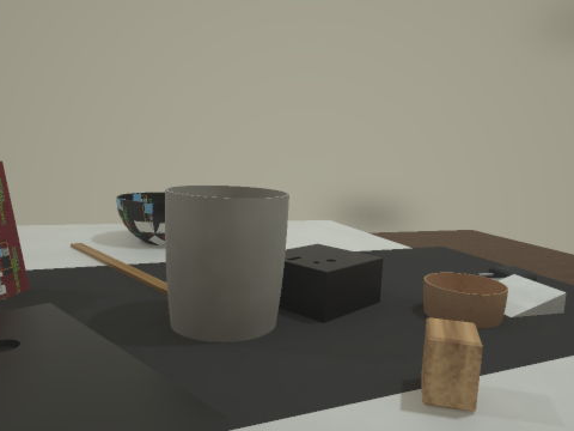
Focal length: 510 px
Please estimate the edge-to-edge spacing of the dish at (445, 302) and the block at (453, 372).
about 10 centimetres
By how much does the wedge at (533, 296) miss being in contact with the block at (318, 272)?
about 9 centimetres
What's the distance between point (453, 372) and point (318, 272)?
about 14 centimetres
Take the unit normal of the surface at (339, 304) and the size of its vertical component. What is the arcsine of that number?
about 0 deg
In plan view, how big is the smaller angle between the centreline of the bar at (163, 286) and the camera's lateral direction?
about 48 deg
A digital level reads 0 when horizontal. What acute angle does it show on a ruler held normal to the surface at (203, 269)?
about 3 deg
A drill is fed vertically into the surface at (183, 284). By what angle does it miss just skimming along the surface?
about 4 deg
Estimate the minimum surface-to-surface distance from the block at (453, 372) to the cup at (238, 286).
about 10 centimetres
